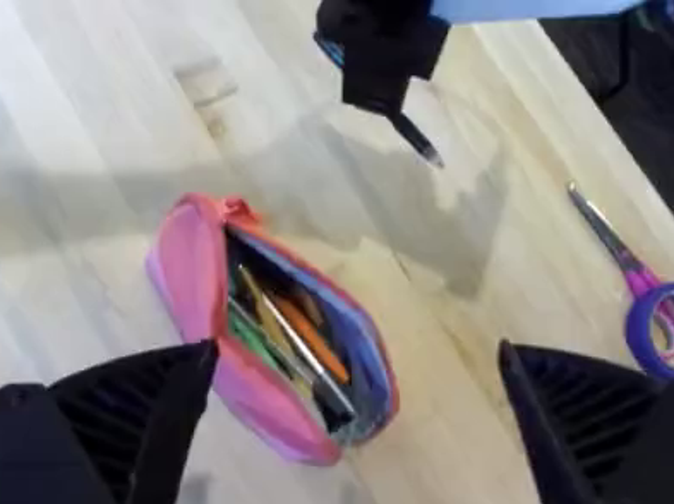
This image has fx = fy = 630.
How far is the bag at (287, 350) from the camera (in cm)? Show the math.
True span ≈ 21.6 cm
Opposite edges: (159, 235), (376, 430)
Apparent span = √((376 − 159)² + (430 − 235)²) = 292 px
Depth = focal length × true span ÷ apparent span = 630 × 21.6 ÷ 292 = 46.6 cm
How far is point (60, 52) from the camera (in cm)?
52.5
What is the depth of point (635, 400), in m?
0.141
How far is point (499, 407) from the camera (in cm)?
54.5
